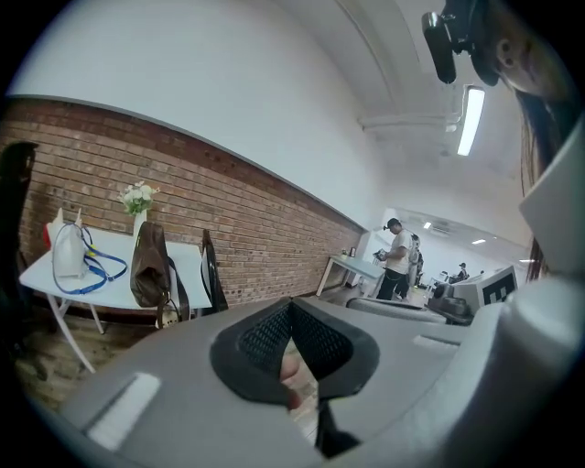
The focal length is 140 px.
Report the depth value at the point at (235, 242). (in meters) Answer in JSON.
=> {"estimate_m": 1.07}
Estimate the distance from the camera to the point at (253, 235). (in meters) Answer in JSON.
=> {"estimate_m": 1.16}
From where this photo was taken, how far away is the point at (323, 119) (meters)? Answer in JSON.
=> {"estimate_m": 1.11}
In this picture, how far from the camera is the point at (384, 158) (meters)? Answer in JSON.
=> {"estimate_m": 2.56}
